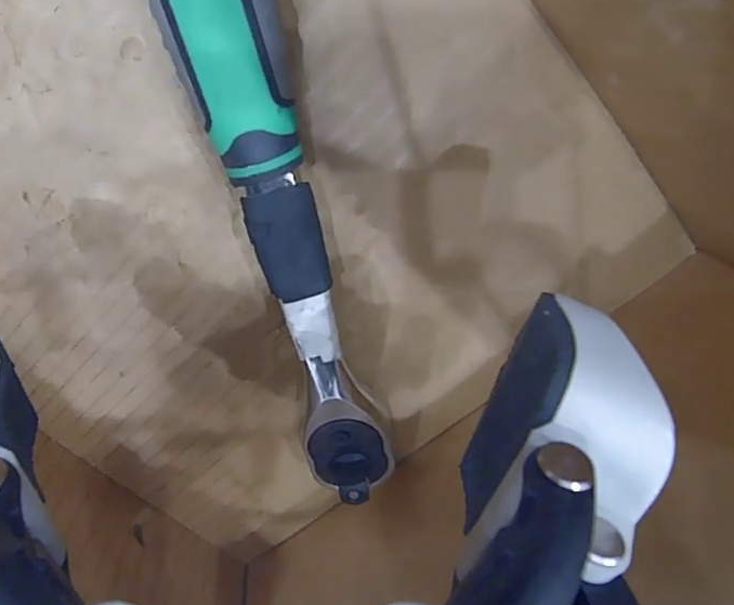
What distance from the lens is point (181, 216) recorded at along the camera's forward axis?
15.9cm

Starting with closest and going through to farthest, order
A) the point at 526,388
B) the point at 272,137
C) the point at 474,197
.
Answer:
the point at 526,388
the point at 272,137
the point at 474,197

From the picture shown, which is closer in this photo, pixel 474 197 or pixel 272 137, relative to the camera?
pixel 272 137

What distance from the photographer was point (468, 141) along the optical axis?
0.16 meters

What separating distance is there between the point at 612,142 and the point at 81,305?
181 mm

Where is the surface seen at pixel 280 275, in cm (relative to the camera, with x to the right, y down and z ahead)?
(-2.5, -0.6, 15.1)

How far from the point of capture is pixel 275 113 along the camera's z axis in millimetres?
129

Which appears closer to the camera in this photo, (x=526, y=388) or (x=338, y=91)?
(x=526, y=388)

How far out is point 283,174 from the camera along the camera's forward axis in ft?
0.45

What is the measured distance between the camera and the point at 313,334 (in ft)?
0.53

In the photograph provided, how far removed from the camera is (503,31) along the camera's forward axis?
14.8 centimetres

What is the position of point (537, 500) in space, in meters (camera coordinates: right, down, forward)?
(0.023, 0.028, 0.077)

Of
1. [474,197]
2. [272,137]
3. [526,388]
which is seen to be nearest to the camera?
[526,388]

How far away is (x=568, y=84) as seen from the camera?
0.16m

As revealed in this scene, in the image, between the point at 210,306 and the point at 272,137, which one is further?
the point at 210,306

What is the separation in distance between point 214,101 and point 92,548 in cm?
16.6

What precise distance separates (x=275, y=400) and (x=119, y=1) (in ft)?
0.47

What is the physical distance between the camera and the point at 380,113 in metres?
0.15

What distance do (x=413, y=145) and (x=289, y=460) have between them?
13.1cm

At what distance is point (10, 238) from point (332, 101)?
11.2cm

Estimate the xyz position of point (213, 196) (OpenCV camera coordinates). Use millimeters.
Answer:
(-48, -31, 157)

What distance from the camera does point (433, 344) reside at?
196 mm

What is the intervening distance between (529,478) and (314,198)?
0.11 meters
